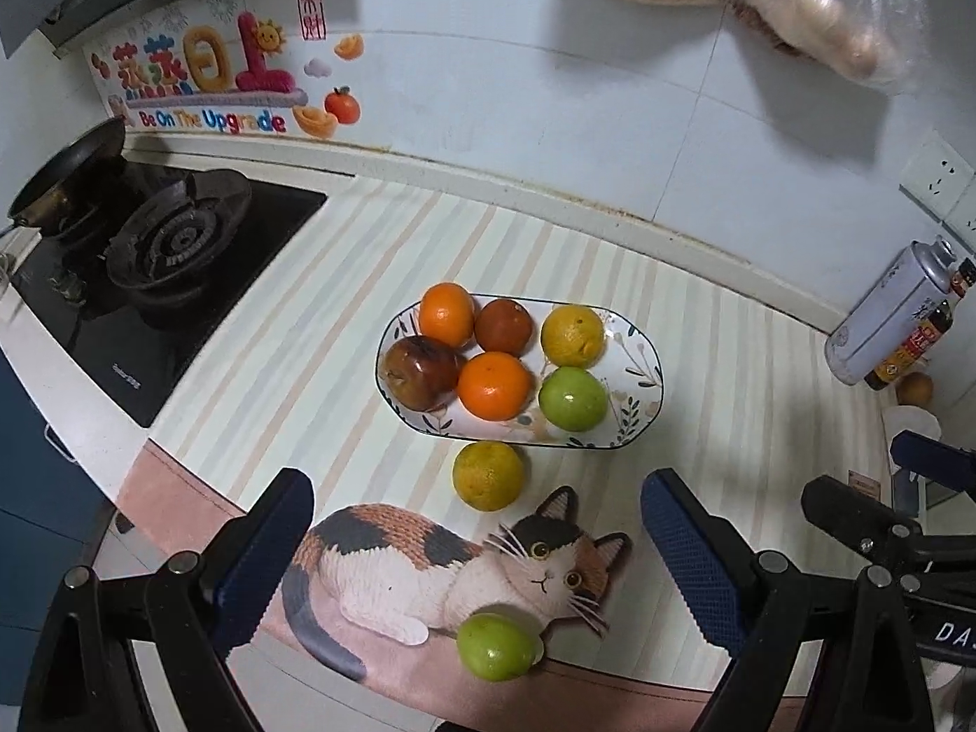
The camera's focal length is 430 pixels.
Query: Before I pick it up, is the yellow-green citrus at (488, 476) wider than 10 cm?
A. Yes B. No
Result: B. No
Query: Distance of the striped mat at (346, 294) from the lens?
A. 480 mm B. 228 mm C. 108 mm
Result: A. 480 mm
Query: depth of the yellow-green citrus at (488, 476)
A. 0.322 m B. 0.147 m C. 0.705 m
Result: A. 0.322 m
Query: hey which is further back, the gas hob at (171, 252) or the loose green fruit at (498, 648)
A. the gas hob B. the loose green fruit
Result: A. the gas hob
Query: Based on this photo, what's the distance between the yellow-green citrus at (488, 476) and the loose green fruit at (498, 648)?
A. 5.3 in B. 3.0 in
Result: A. 5.3 in
